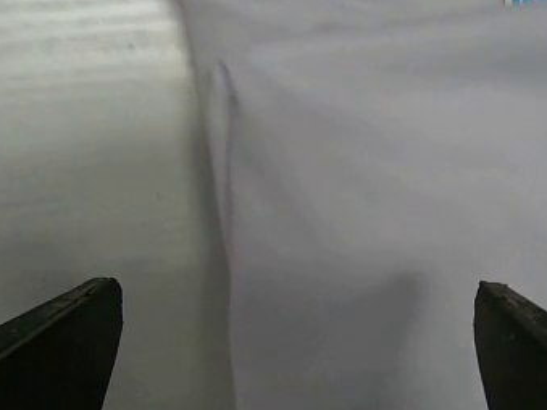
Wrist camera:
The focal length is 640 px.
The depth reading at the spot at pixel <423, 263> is 17.9 centimetres.
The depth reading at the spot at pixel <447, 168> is 17.9 centimetres.
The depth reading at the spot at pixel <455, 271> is 18.2 centimetres.
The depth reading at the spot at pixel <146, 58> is 18.6 centimetres.
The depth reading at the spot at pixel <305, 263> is 17.6 centimetres.
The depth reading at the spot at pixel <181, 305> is 20.1 centimetres.
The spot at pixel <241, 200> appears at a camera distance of 17.4 centimetres.
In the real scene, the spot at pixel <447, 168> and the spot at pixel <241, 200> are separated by 5.9 centimetres, point to point.
